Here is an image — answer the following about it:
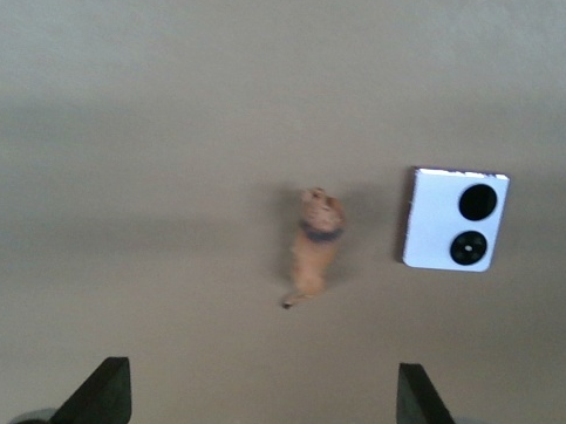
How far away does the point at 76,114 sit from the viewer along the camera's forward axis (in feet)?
1.209

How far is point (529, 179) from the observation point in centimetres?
36.9

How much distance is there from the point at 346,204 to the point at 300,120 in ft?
0.262

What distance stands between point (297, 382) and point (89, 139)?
0.953ft

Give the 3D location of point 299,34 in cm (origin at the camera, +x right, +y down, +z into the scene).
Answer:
(1.3, -13.4, 34.3)

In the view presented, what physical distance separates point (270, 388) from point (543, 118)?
0.342 metres

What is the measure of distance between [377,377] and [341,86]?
27.5 centimetres

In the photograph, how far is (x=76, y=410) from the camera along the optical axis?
0.383ft

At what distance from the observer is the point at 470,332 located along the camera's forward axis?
41.5cm

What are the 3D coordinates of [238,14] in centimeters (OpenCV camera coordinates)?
(-3.3, -14.7, 34.0)

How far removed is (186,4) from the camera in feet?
1.114

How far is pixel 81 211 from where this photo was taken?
1.292 ft

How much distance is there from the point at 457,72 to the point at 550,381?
310mm

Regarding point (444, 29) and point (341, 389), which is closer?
point (444, 29)

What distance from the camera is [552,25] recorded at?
33.3 cm

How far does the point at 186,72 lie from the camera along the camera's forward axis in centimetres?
35.5

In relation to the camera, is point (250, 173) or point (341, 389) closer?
point (250, 173)

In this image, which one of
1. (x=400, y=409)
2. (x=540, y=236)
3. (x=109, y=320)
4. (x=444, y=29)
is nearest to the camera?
(x=400, y=409)

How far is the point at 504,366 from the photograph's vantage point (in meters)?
0.425

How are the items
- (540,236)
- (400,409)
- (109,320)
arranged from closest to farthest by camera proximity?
1. (400,409)
2. (540,236)
3. (109,320)

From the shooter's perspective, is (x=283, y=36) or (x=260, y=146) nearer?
(x=283, y=36)

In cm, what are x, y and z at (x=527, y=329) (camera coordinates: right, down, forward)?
(22.7, 10.9, 41.2)

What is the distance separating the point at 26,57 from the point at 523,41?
0.382 m
